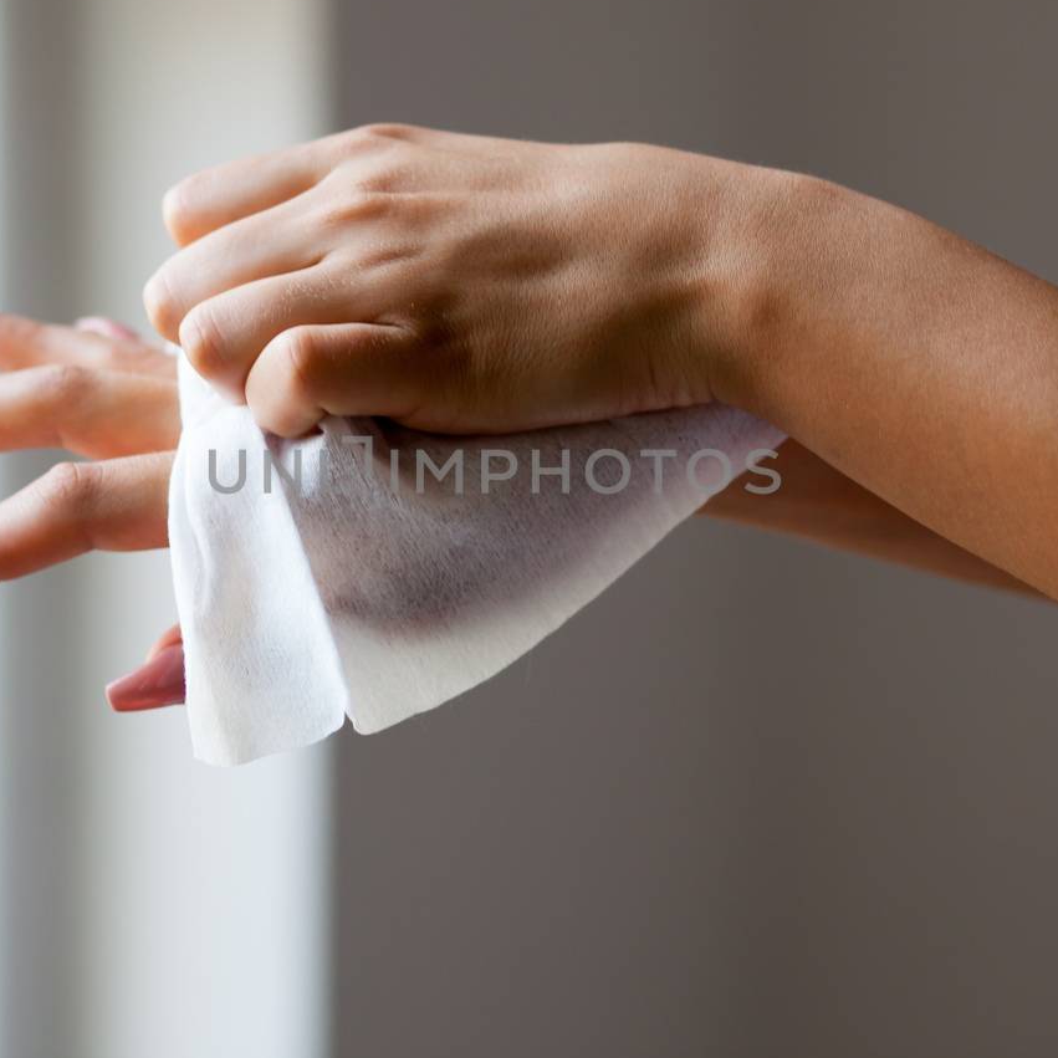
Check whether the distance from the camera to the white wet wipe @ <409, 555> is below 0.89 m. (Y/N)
Y

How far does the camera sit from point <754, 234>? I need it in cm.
42.3 cm

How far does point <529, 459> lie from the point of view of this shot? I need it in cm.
44.1 cm

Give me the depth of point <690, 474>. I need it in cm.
45.5 cm

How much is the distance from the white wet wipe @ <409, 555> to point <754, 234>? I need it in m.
0.107 m

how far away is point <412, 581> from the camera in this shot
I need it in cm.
43.5 cm

